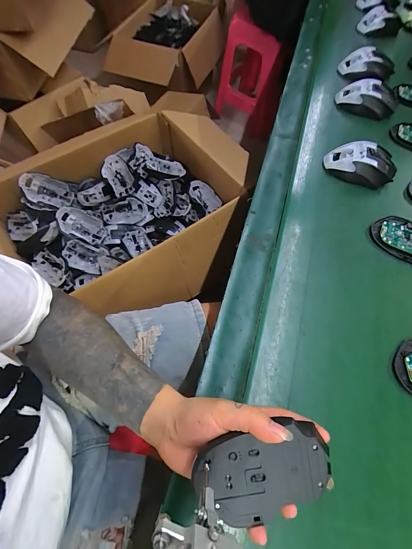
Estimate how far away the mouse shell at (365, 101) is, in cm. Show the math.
Edges: (336, 93), (395, 109)
True size ≈ 12.5 cm
Size in the image = √((395 − 336)² + (109 − 93)²) = 61 px
Focal length ≈ 270 px
Depth = focal length × true size ÷ size in the image = 270 × 12.5 ÷ 61 = 55.3 cm
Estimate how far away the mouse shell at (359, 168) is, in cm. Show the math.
Edges: (325, 154), (395, 174)
True size ≈ 12.6 cm
Size in the image = √((395 − 325)² + (174 − 154)²) = 73 px
Depth = focal length × true size ÷ size in the image = 270 × 12.6 ÷ 73 = 46.6 cm
